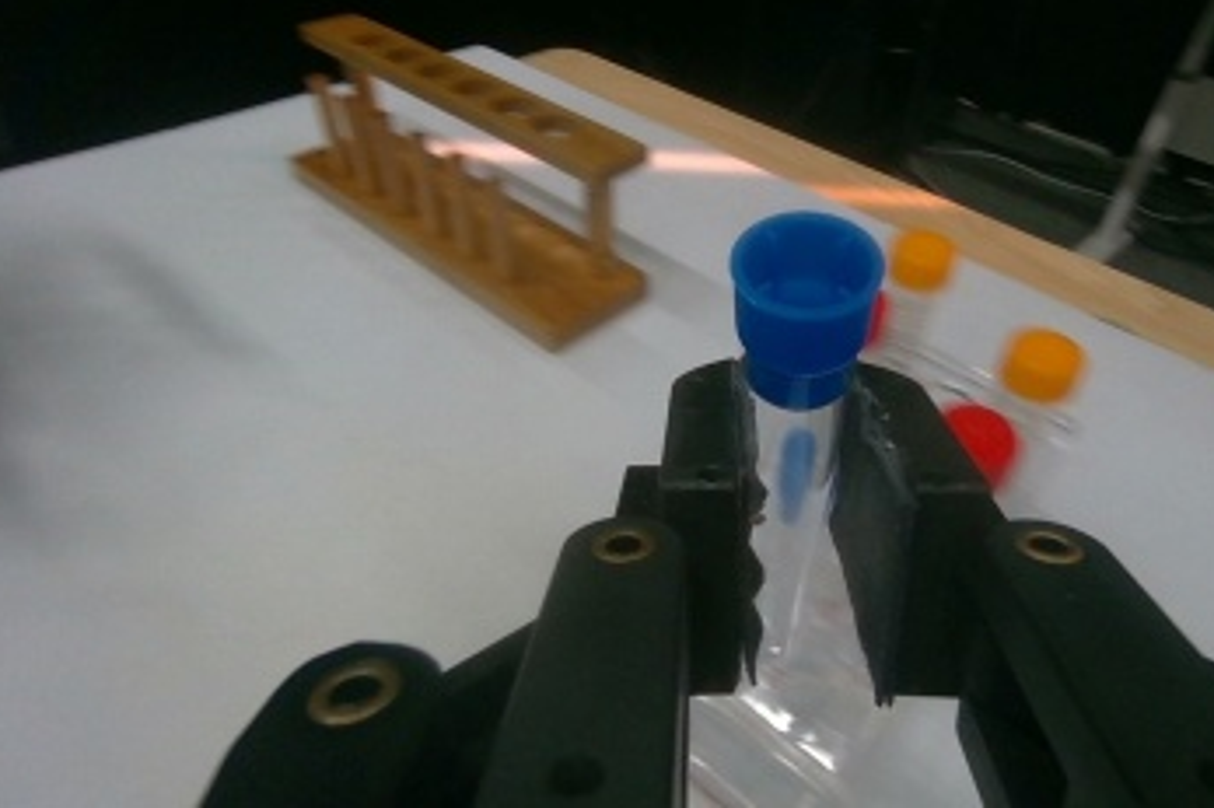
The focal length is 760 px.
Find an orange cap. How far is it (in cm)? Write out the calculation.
Location: (1044, 362)
Edges: (1002, 365), (1082, 365)
Size in pixels = 1082 - 1002 = 80 px
True size ≈ 2.0 cm
Distance = focal length · true size / size in pixels = 760 · 2.0 / 80 = 19.0 cm
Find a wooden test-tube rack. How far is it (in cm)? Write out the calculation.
Location: (544, 274)
Edges: (424, 261), (507, 84)
Size in pixels = √((507 - 424)² + (261 - 84)²) = 195 px
True size ≈ 10.0 cm
Distance = focal length · true size / size in pixels = 760 · 10.0 / 195 = 39.0 cm
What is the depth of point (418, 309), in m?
0.386
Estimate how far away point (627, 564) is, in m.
0.068
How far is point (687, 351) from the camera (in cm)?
37.7
